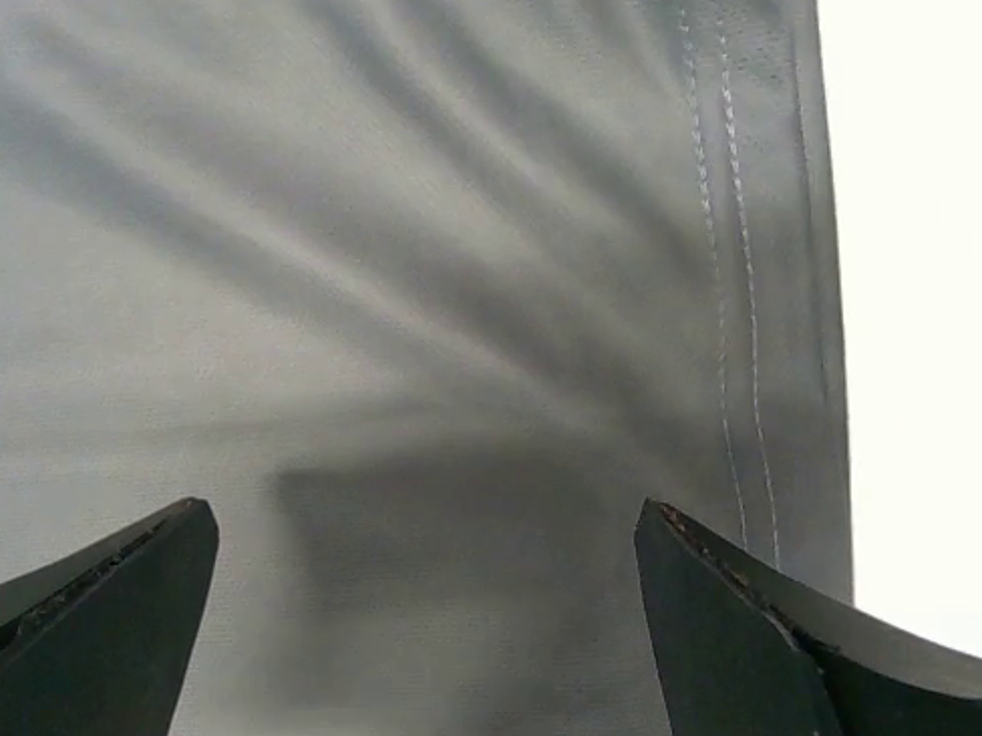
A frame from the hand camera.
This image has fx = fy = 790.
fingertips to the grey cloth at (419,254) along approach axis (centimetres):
5.0
